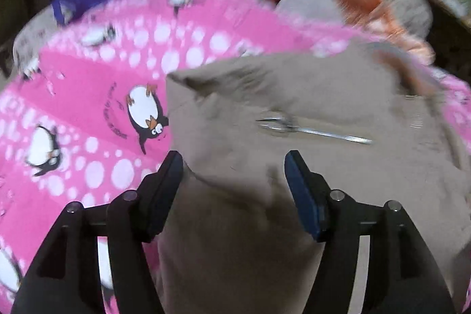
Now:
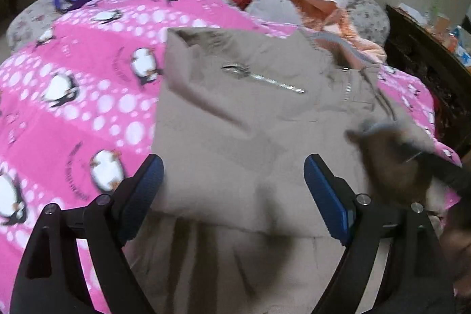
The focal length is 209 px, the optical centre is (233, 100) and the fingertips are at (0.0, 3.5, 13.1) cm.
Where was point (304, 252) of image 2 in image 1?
out of view
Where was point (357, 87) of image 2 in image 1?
[425, 123]
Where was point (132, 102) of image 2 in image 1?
[129, 172]
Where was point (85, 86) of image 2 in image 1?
[69, 147]
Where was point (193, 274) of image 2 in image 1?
out of view
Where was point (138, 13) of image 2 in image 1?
[135, 32]
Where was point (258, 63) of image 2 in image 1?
[307, 106]
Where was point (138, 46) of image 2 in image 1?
[135, 83]
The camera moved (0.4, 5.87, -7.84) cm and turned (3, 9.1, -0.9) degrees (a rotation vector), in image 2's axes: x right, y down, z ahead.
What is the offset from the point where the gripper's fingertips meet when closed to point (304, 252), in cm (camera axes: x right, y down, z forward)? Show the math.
Same point in image 1: out of view, so can't triangulate
Depth ≈ 13.7 cm
Right of the camera ≈ 6.2 cm
Down from the camera ≈ 13.1 cm
From the fingertips = (right, down, depth) - fingertips = (6.2, 13.1, 13.7) - (0.0, 3.5, 13.1) = (6.2, 9.6, 0.6) cm
If I closed now, would that point be between the fingertips? no
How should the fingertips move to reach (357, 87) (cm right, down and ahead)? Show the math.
Same point in image 1: (425, 123)
Lens distortion: too large to triangulate
Depth ≈ 27.2 cm
Right of the camera ≈ 18.5 cm
Down from the camera ≈ -2.0 cm
From the fingertips = (right, down, depth) - fingertips = (18.5, -2.0, 27.2) - (0.0, 3.5, 13.1) = (18.5, -5.5, 14.1) cm
If I closed now, would that point be between the fingertips? no
